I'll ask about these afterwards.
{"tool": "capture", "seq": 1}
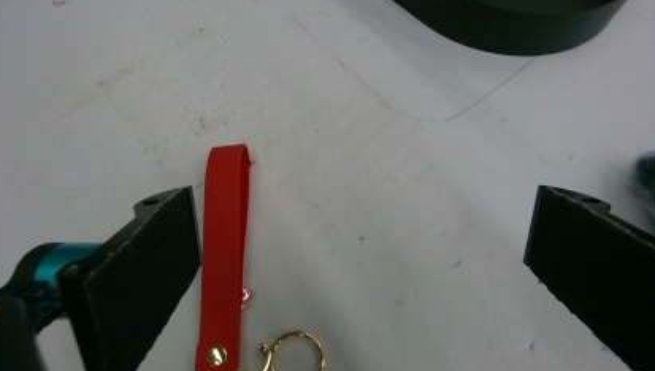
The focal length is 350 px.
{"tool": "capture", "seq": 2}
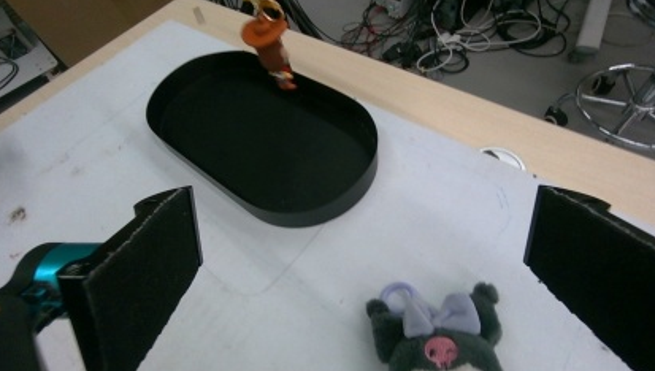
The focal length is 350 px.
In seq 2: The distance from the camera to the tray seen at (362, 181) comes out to 30.6 cm.
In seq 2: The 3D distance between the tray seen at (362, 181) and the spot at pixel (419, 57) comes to 120.0 cm.
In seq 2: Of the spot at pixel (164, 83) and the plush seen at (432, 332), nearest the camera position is the plush seen at (432, 332).
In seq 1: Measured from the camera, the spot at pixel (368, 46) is 21.7 cm away.
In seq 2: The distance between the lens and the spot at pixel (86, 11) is 154.3 cm.
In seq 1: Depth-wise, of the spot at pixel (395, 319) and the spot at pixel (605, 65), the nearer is the spot at pixel (395, 319).
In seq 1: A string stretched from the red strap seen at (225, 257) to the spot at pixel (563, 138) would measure 18.4 cm.
